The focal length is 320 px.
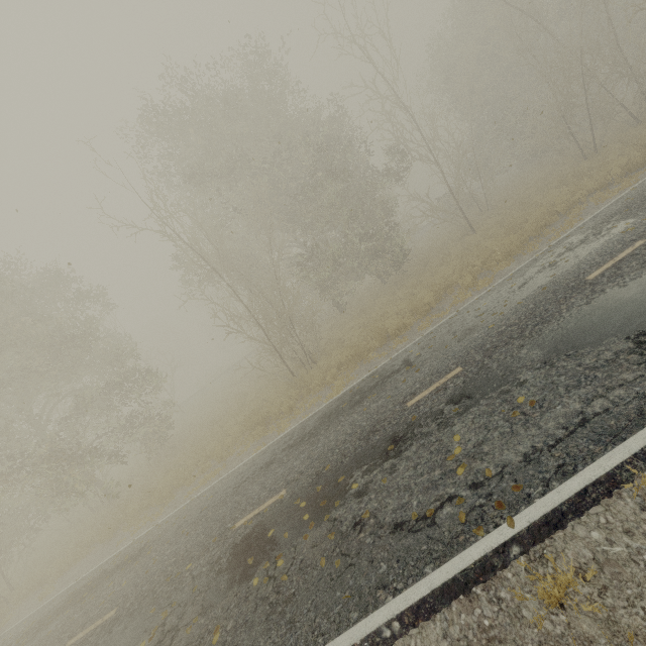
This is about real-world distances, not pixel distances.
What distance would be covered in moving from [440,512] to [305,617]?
2396 millimetres

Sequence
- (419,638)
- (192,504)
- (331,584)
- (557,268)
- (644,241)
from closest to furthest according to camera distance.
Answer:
(419,638) < (331,584) < (644,241) < (557,268) < (192,504)

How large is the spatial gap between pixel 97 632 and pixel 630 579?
10.2 m

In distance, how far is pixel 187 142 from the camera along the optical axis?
17250 mm

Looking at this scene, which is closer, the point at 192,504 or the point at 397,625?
the point at 397,625

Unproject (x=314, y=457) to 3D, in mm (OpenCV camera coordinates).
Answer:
(-215, 3377, 8094)

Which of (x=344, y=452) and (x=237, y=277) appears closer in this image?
(x=344, y=452)

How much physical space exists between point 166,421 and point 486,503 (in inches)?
774

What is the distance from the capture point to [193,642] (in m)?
5.37

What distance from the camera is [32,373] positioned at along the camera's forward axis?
1577cm

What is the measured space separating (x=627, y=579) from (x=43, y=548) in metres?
26.3

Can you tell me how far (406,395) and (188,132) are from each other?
17881 mm

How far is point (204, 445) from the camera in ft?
54.3

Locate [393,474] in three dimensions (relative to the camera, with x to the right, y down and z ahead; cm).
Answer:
(126, 273, 581)

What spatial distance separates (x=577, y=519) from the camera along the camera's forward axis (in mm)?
3633

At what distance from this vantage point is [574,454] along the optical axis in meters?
4.15

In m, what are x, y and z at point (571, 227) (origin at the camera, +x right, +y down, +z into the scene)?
(8.70, -3.34, 11.30)

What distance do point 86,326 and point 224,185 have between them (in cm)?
995

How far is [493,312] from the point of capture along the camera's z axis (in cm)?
893

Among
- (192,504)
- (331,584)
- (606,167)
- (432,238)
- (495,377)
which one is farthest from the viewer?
(432,238)

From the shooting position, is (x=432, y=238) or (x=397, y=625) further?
(x=432, y=238)

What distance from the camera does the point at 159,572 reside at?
794 cm

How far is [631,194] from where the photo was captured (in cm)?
1020
